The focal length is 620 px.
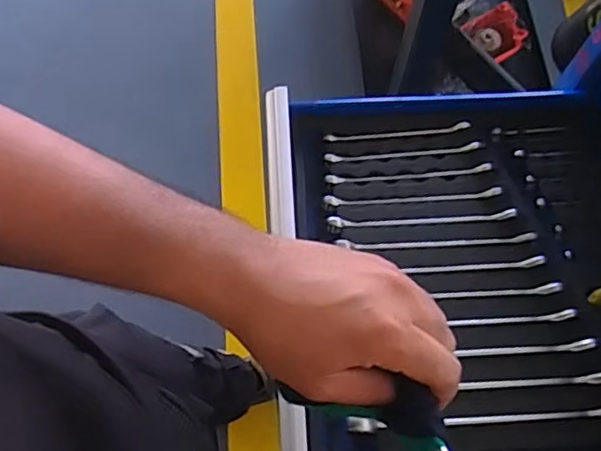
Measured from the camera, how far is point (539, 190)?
620mm

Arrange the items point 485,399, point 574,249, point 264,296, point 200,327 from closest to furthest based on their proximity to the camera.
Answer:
point 264,296
point 485,399
point 574,249
point 200,327

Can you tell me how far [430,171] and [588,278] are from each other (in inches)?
7.12

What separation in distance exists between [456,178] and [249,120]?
3.527 feet

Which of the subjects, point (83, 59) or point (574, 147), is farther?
point (83, 59)

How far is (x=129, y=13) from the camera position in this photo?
164.7cm

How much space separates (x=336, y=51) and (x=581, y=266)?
3.704ft

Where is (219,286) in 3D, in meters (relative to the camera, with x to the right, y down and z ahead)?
(-0.041, 0.031, 0.314)

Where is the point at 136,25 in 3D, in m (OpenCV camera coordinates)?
(-0.433, -0.528, 1.635)

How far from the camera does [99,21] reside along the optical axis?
164.3 cm

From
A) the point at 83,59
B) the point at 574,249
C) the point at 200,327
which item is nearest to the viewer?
the point at 574,249

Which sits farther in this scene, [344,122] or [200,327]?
[200,327]

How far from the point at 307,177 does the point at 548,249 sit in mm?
241

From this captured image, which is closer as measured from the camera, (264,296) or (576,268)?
(264,296)

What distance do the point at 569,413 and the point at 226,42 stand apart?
132.2 cm

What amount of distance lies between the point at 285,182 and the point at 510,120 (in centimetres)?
24.5

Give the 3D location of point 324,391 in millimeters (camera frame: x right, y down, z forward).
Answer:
(12, 86, 320)

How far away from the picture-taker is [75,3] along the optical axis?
5.438 feet

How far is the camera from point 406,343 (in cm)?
29.9

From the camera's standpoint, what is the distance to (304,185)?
61.8cm

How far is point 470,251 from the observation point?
590 millimetres

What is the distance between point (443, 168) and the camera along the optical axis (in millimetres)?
623

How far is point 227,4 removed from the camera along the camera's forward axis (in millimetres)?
1647
